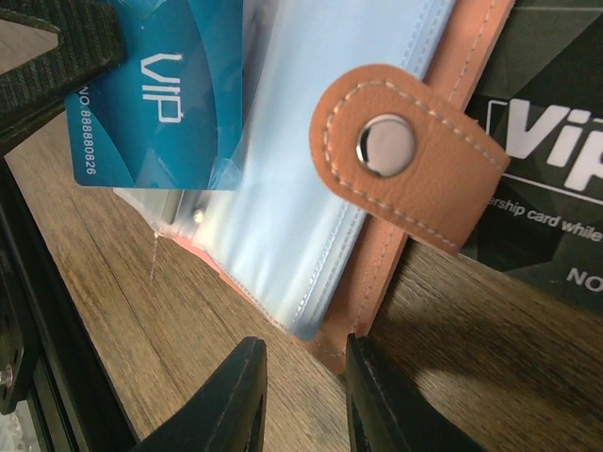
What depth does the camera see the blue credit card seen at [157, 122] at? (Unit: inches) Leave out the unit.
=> 4.4
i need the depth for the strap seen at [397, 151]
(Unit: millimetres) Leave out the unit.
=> 58
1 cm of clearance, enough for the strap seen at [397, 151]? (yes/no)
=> no
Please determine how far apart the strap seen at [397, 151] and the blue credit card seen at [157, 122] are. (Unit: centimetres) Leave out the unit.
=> 8.2
